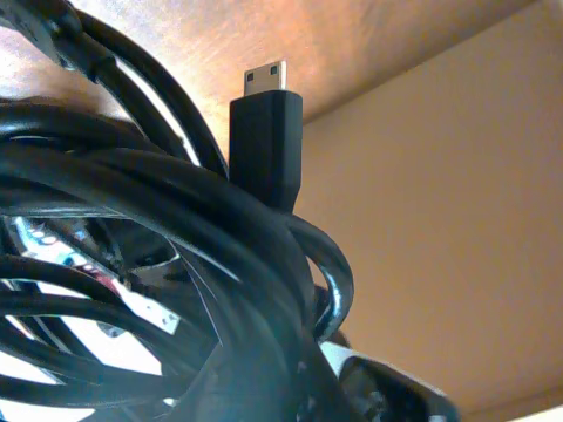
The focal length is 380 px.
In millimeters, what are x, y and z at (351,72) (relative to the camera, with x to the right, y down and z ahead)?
(124, -248, 681)

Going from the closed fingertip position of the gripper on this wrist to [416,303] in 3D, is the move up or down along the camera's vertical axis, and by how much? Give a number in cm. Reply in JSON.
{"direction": "down", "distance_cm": 18.1}

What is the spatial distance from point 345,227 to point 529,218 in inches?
15.67

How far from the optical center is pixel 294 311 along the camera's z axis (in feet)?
0.27

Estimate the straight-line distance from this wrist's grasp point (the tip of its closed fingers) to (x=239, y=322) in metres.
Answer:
0.02

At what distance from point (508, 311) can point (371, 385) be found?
851 millimetres

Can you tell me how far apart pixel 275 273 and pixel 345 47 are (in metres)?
0.54

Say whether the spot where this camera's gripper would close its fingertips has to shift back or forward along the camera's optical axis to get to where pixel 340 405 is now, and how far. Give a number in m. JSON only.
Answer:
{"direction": "back", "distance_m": 0.036}

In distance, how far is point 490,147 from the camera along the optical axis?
33.25 inches

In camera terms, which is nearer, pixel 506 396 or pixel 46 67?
pixel 46 67

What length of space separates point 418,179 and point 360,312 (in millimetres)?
342

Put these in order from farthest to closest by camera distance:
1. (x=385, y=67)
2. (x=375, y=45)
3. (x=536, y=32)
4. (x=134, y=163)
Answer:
(x=536, y=32), (x=385, y=67), (x=375, y=45), (x=134, y=163)

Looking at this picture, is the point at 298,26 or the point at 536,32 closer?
the point at 298,26

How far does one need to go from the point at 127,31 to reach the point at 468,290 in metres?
0.85

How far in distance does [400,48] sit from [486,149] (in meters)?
0.33

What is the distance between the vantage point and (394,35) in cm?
60.2

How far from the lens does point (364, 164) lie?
0.91 m

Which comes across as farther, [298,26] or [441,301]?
[441,301]

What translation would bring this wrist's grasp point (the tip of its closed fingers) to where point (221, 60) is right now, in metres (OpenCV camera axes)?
(-0.064, -0.199, 0.320)

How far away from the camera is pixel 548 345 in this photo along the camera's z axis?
82.8cm

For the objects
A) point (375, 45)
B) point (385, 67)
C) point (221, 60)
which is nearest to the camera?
point (221, 60)

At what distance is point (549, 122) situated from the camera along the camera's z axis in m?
0.82

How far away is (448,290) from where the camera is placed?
0.87m

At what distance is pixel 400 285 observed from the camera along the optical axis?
0.90 m

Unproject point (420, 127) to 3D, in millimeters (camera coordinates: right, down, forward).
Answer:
(319, -192, 878)

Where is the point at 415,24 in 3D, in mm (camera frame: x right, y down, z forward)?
(208, -290, 591)

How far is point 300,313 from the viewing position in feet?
0.27
